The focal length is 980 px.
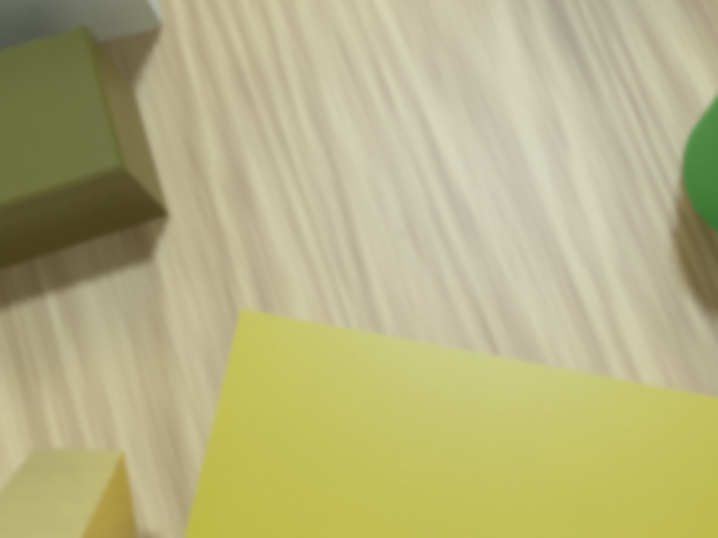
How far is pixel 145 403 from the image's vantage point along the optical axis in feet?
0.444

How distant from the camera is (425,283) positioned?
0.446ft

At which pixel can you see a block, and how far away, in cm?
(515,482), 11.3 cm

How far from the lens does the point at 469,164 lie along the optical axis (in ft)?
0.457

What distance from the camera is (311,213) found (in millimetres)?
139

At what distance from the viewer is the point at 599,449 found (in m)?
0.113

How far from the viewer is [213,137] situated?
0.470 ft

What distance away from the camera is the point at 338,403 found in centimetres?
11.7
